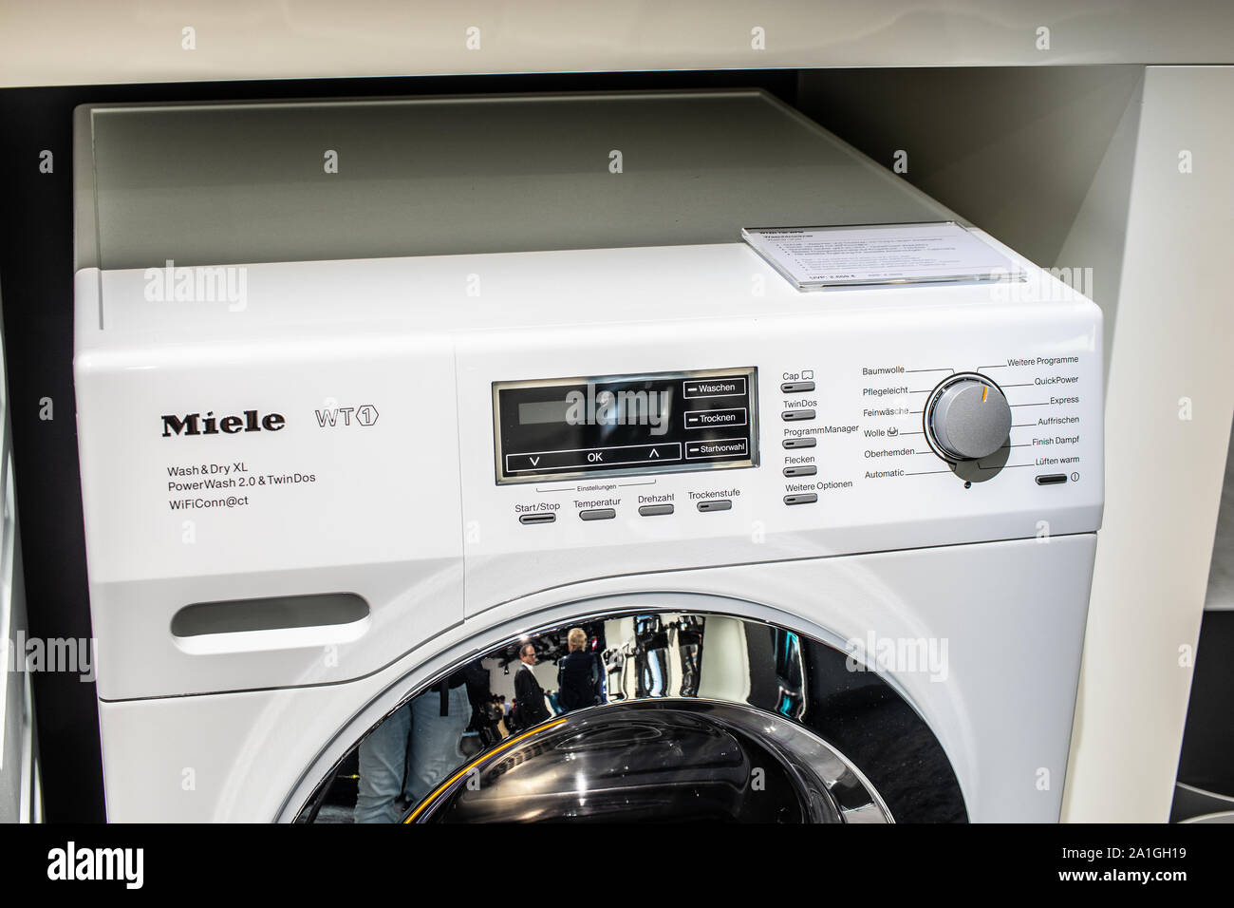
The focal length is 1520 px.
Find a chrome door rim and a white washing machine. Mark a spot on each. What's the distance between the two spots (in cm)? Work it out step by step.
Chrome door rim: at (794, 717), depth ≈ 93.5 cm
White washing machine: at (564, 485), depth ≈ 87.1 cm
Difference in the image plane ≈ 20.0 cm
Depth difference = 93.5 - 87.1 = 6.4 cm
Distance = √(difference in the image plane² + depth difference²) = √(20.0² + 6.4²) = 21.0 cm
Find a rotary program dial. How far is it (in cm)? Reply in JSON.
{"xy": [967, 418], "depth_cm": 89.2}
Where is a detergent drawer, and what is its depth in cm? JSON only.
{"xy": [264, 505], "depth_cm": 84.4}
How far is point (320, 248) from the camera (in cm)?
95.4
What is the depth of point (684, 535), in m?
0.88
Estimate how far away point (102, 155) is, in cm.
103.9
